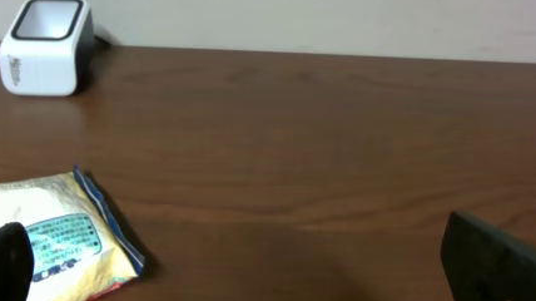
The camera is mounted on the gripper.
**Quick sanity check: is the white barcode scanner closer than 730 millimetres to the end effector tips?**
yes

